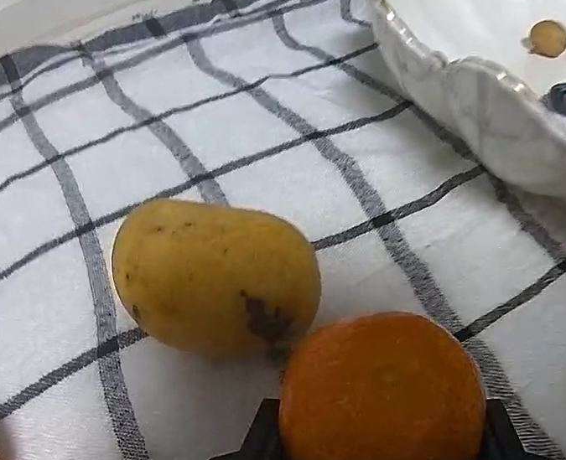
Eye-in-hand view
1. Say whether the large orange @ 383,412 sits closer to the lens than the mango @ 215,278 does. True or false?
true
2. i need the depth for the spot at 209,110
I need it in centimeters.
25.8
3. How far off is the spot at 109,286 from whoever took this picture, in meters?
0.184
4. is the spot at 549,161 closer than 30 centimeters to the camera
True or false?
true
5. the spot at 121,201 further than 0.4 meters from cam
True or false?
false
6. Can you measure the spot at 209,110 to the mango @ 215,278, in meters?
0.143
